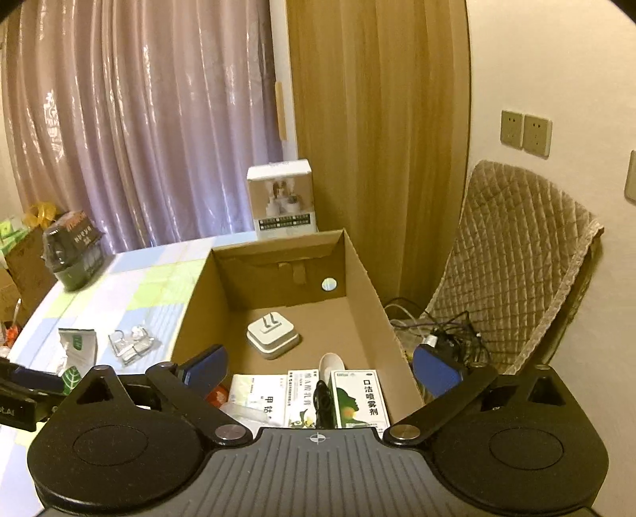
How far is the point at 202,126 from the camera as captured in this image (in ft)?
4.397

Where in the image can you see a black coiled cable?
[323, 402]

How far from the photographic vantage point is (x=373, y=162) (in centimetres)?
74.4

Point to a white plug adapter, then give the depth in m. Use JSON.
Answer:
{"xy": [272, 338], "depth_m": 0.414}

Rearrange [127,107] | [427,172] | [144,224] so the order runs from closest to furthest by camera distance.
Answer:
[427,172]
[127,107]
[144,224]

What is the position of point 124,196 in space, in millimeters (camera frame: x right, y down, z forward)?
(-1095, -445, 1388)

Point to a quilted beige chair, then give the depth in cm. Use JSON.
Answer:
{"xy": [513, 255], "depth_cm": 57.5}

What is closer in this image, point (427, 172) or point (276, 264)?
point (276, 264)

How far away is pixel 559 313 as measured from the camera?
47.5 cm

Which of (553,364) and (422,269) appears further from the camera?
(422,269)

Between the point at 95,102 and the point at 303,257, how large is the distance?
5.198 feet

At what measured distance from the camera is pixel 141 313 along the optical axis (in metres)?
0.525

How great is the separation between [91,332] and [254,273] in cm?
36.9

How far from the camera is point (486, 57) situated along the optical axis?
537 mm

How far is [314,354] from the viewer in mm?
422

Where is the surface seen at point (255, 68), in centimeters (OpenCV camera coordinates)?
(-30.7, -103.2, 120.3)

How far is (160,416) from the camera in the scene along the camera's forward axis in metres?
0.057

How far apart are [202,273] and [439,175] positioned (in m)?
0.718

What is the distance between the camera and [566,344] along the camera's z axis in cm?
48.3

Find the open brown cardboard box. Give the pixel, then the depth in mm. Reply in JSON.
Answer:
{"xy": [360, 275], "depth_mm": 378}

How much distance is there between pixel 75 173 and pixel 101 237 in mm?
1124
